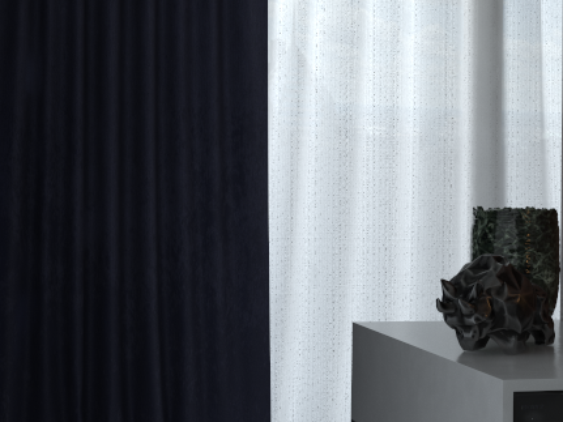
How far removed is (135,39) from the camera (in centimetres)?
281

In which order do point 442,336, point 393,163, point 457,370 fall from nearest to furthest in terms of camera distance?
point 457,370 → point 442,336 → point 393,163

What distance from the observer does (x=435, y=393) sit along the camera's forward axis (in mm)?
1720

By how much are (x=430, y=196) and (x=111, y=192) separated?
32.6 inches

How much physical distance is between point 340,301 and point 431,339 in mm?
991

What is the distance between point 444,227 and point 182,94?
755mm

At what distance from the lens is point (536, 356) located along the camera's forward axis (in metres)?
1.70

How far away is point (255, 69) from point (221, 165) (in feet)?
0.81

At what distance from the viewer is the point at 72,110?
2713mm

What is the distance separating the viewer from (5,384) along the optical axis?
2.70 meters

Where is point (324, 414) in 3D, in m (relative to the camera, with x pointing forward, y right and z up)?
(2.92, 0.11, -0.51)

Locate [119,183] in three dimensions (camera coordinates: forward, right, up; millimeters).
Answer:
(2763, -377, 65)

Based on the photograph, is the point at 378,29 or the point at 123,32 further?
the point at 378,29

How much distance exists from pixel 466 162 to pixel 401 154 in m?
0.19

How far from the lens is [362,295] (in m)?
2.98

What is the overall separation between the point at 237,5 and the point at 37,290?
32.5 inches

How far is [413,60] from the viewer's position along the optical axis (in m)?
3.03

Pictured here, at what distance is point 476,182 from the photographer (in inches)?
120

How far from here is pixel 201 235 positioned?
9.25ft

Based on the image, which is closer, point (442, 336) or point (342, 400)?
point (442, 336)

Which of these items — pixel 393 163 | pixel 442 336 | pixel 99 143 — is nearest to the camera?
pixel 442 336

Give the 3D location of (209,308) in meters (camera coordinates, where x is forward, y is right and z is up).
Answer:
(2.81, -0.17, -0.23)

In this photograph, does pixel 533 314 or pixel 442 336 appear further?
pixel 442 336
